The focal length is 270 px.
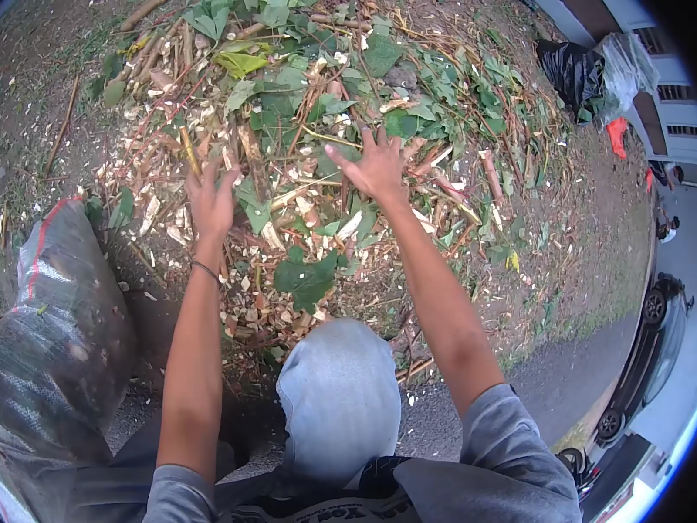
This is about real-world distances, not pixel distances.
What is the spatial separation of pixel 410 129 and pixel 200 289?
0.49m

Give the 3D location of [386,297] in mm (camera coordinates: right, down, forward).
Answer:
(88, 83, 609)

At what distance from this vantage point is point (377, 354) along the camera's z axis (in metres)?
0.29

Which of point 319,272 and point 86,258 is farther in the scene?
point 319,272

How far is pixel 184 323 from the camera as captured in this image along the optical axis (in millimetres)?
274

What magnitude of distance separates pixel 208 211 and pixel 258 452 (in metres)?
0.62

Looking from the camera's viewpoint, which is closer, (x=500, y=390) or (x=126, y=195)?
(x=500, y=390)

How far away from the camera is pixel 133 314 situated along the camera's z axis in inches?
16.85

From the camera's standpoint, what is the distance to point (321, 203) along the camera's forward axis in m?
0.49

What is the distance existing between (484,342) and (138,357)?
0.66 meters

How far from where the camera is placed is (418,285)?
35.0 centimetres

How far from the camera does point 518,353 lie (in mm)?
828

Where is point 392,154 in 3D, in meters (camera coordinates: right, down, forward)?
(0.079, -0.182, 0.428)

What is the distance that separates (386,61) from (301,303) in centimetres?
53.9

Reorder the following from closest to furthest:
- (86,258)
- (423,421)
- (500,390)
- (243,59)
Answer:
(500,390), (86,258), (243,59), (423,421)

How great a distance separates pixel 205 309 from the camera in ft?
0.99

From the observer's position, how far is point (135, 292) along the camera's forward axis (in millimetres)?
429

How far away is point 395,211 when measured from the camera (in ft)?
1.27

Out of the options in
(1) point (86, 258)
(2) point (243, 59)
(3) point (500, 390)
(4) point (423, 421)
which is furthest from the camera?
(4) point (423, 421)

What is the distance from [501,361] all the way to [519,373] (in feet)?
0.57

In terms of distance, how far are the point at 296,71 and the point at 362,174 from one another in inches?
10.64

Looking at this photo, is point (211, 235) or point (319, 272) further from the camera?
point (319, 272)

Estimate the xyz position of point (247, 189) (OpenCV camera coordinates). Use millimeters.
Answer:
(-170, -125, 425)
